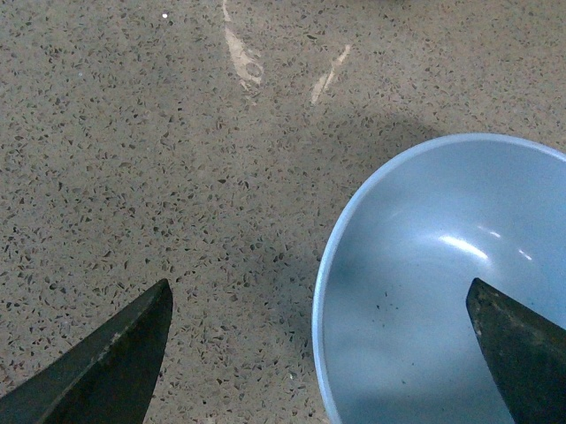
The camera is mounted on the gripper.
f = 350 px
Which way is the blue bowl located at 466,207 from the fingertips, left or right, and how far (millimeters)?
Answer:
About 74 millimeters right, I think.
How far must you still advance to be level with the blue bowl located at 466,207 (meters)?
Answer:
Looks like 0.061 meters.
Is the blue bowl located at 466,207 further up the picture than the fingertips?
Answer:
Yes.
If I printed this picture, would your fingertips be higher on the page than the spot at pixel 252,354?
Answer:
Yes.
